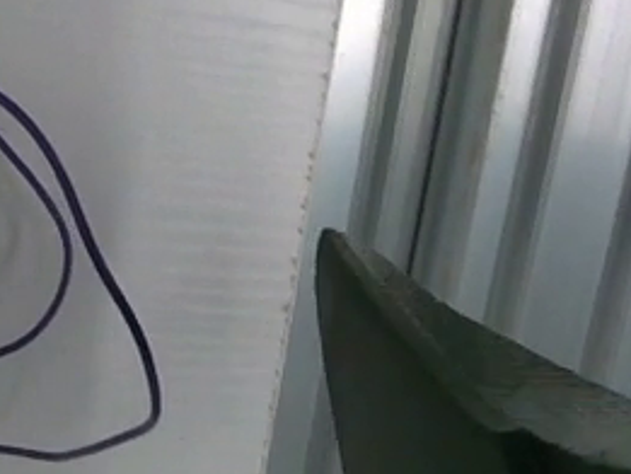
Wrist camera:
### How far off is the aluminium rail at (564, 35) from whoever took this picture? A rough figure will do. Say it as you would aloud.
Twenty-three centimetres.

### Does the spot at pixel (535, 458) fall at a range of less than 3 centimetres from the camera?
No.

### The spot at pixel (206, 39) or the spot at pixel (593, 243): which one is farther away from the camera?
The spot at pixel (593, 243).

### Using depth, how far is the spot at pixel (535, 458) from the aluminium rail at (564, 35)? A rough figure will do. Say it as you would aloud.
Seventeen centimetres.

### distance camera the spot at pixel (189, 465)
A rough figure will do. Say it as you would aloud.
Twenty-three centimetres.

